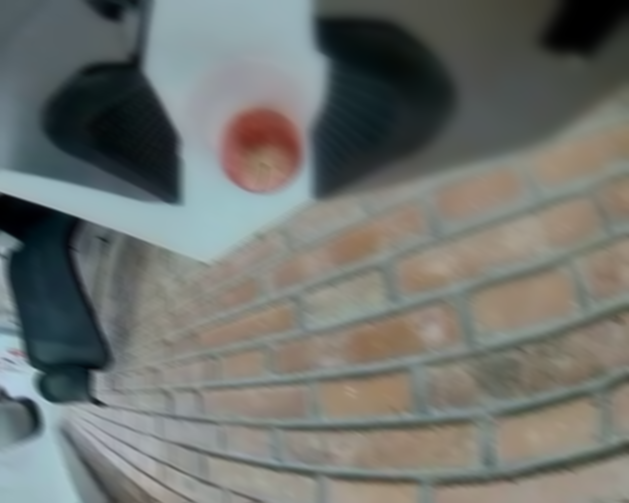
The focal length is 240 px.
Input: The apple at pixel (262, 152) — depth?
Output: 20 cm from the camera.
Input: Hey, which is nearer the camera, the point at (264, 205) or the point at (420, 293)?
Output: The point at (420, 293), it seems.
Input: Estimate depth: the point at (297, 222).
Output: That's 37 cm.
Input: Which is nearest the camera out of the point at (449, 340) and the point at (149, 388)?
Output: The point at (449, 340) is in front.
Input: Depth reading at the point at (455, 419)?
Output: The depth is 19 cm.
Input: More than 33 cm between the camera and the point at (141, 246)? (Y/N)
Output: Y
